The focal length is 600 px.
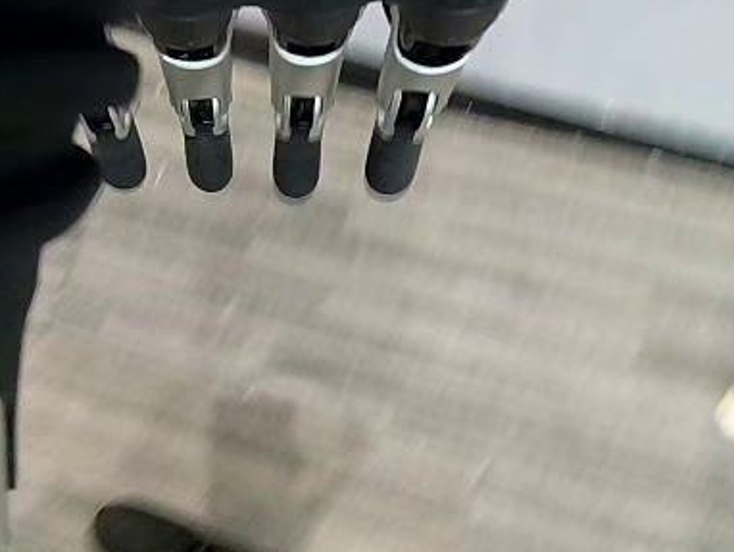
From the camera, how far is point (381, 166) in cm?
17.3

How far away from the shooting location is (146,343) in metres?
0.61

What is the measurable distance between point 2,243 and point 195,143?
0.11m

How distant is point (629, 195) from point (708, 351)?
170 mm

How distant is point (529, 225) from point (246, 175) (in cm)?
30.1

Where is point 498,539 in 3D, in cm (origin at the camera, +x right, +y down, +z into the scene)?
(12.1, 24.7, 58.6)

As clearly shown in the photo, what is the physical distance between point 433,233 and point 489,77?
0.17 meters

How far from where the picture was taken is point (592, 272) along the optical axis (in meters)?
0.67

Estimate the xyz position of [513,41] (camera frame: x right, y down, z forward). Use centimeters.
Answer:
(13.3, -22.0, 64.0)

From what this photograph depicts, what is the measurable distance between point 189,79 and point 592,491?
58.6 centimetres

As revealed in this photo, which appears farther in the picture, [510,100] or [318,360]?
[510,100]

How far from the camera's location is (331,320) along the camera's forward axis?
0.63 m

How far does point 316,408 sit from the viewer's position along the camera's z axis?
0.60m

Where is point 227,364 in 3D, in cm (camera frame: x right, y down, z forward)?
(-14.3, 9.1, 61.0)

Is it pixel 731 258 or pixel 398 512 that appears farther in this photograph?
pixel 731 258

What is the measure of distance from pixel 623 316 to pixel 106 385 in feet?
1.73

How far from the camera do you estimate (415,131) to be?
15.7cm

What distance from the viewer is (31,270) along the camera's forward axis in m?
0.07

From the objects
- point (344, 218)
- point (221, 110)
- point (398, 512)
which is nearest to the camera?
point (221, 110)

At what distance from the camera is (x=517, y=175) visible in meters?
0.69

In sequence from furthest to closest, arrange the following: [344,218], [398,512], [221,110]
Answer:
[344,218] → [398,512] → [221,110]

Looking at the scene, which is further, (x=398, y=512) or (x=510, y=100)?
(x=510, y=100)

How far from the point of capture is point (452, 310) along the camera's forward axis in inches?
25.44
